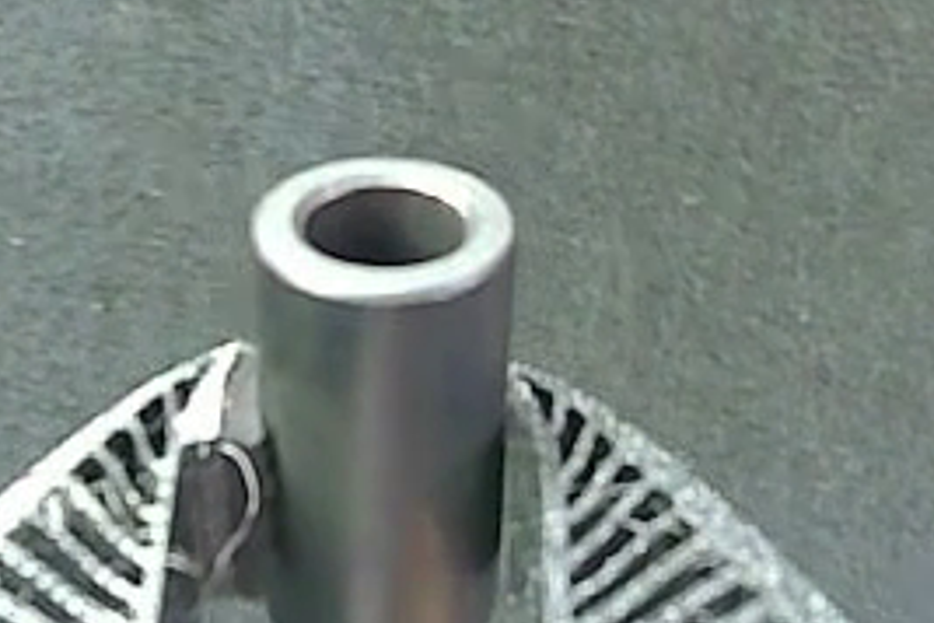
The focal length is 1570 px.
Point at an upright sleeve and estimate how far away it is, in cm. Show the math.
Pixel: (383, 372)
Edges: (264, 416), (505, 416)
Span in pixels = 505 - 264 = 241 px
Real span ≈ 1.7 cm
Depth = focal length × real span / span in pixels = 1570 × 1.7 / 241 = 11.1 cm
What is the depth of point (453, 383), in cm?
10.6
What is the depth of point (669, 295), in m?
0.250
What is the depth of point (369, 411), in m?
0.106
